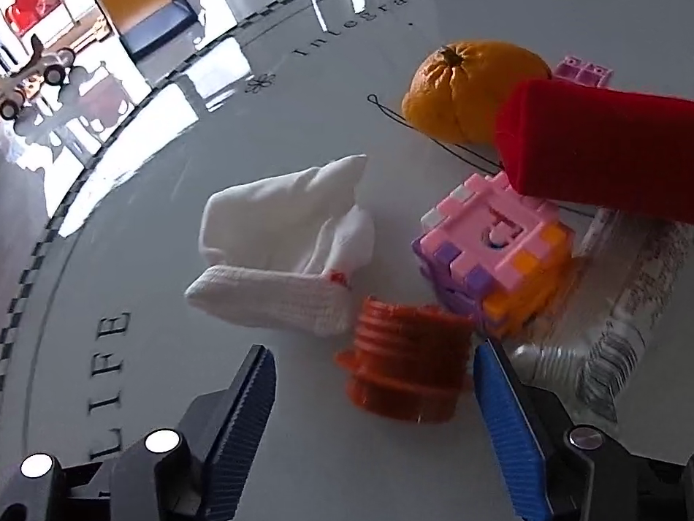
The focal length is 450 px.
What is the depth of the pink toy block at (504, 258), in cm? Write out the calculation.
Actual size ≈ 4.7 cm
Edge pixels: (430, 211), (554, 290)
Size in the image = sqrt((554 - 430)^2 + (290 - 211)^2) = 147 px
Distance = focal length * actual size / size in the image = 450 * 4.7 / 147 = 14.4 cm
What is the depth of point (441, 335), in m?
0.12
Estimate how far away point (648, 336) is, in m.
0.12
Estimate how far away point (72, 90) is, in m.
1.75
